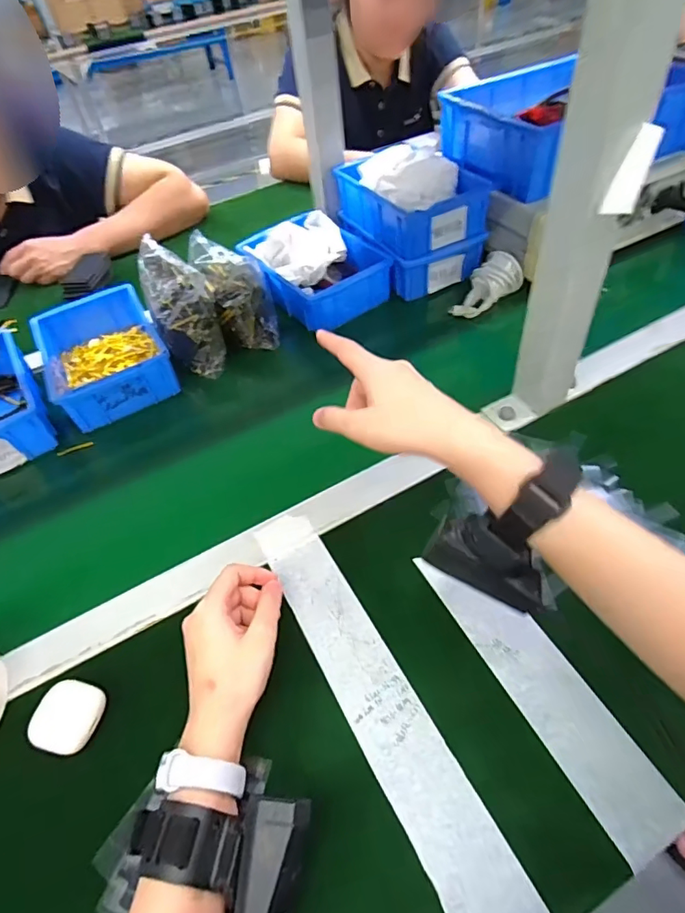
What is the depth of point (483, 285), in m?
0.64
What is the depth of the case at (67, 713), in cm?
37.5
